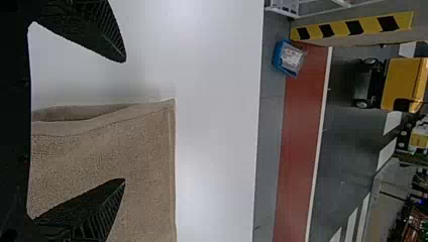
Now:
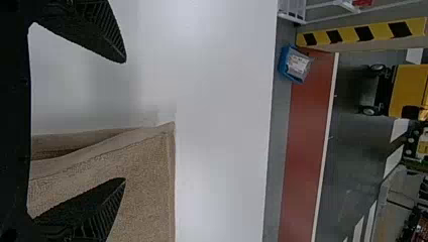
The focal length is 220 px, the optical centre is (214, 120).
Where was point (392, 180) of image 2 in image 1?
[385, 173]
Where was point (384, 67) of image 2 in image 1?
[376, 60]
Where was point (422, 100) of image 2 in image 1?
[413, 92]
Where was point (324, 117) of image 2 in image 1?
[318, 110]
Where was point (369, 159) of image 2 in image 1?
[363, 152]
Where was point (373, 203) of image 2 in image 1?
[367, 195]
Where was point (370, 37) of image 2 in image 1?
[360, 31]
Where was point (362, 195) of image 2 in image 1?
[356, 186]
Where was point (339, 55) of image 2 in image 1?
[333, 49]
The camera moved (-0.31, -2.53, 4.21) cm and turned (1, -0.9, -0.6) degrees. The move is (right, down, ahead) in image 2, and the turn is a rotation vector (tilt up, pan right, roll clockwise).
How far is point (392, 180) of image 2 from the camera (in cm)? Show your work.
Same point in image 1: (385, 173)
Lens distortion: small
Without the rotation = (385, 173) rotated by (-1, 0.9, 0.6) degrees = (391, 180)
Shift in x = 391 - 392 = -1 px, too small to triangulate
Depth by eye ≈ 570.7 cm
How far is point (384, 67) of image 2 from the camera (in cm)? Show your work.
Same point in image 1: (376, 60)
Lens distortion: small
Without the rotation = (376, 60) rotated by (-1, 0.9, 0.6) degrees = (381, 65)
Shift in x = 381 - 384 = -3 px, too small to triangulate
Depth by eye ≈ 305.1 cm
